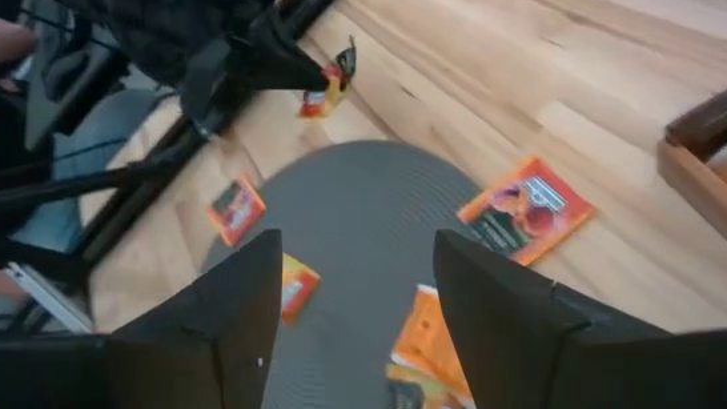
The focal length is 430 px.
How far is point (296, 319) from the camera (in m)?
0.407
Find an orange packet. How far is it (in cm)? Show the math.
Position in the image: (527, 211)
Endpoints: (499, 179), (553, 245)
Size in pixels = sqrt((553 - 499)**2 + (245 - 179)**2) = 85 px
Real size ~ 6.4 cm
Distance from the camera = focal length * real size / size in pixels = 430 * 6.4 / 85 = 32.4 cm
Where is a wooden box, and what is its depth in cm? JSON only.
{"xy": [705, 129], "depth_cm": 24.1}
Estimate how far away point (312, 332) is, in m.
0.392
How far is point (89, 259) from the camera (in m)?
0.659
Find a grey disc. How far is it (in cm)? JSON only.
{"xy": [361, 200], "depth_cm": 41.8}
